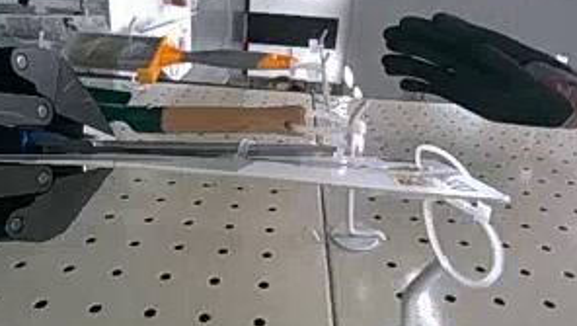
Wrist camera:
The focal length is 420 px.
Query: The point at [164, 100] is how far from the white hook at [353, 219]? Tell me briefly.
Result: ~354 millimetres
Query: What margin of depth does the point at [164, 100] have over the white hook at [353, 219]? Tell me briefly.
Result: Estimated 248 millimetres.
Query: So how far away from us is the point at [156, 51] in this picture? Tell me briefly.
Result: Depth: 404 millimetres.
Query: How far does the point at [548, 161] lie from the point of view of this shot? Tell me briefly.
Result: About 452 millimetres.
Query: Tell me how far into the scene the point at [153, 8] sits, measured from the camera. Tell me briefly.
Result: The point at [153, 8] sits about 1790 millimetres away.
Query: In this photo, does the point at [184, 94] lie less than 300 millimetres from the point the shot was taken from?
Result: no
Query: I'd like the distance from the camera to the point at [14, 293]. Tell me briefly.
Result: Approximately 230 millimetres.
